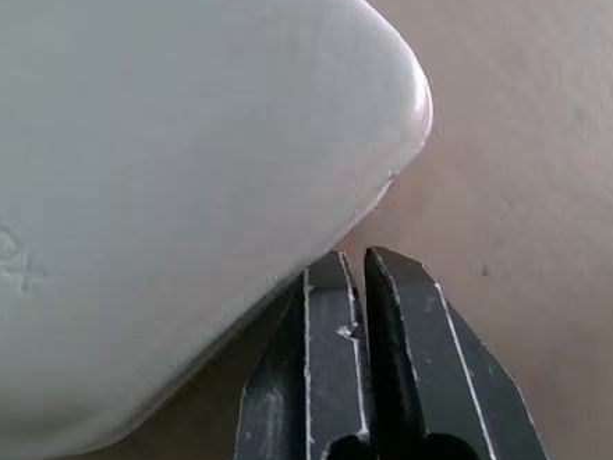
sensor-to-point (488, 191) distance: 11.2 cm.
est. distance point (259, 250) to point (488, 191): 5.4 cm.
point (479, 272) or point (259, 250) farther away: Point (479, 272).
nearest to cam (point (167, 266)|point (590, 258)): Point (167, 266).
depth at point (534, 268): 10.8 cm.
distance camera to point (591, 335): 10.5 cm.
Distance (point (167, 266), point (534, 268)): 7.0 cm.
range point (590, 258) to point (479, 272): 2.4 cm.
